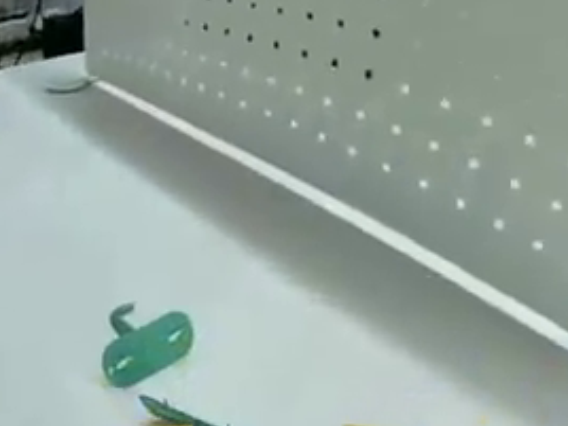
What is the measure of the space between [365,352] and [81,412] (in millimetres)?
133

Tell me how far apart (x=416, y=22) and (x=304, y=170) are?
0.441 feet

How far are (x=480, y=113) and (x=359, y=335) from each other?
0.13 m

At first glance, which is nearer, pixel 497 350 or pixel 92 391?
pixel 92 391

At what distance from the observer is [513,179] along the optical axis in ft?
0.71

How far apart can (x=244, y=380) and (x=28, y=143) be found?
30.2 centimetres

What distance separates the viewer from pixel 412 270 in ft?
0.87

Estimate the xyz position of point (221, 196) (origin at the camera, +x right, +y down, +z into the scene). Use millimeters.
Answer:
(-44, -12, 312)

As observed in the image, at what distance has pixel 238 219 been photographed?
11.45 inches

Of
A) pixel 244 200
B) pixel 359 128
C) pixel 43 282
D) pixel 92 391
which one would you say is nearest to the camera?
pixel 92 391

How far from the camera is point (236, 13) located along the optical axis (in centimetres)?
30.9

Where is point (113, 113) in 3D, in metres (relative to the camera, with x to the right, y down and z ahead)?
(-0.172, -0.102, 0.424)

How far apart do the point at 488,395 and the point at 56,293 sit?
224 millimetres

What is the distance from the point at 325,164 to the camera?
304 mm

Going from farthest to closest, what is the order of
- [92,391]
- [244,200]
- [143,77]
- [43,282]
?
[143,77] → [244,200] → [43,282] → [92,391]

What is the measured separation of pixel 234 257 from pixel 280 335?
64 millimetres

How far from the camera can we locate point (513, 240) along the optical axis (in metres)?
0.23

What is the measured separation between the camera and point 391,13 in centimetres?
23.2

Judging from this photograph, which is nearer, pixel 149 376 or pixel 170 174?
pixel 149 376

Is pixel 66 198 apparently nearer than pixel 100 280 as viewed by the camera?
No

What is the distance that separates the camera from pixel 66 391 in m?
0.16

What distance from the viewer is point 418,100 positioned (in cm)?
24.1

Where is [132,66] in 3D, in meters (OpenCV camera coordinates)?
(-0.156, -0.153, 0.429)
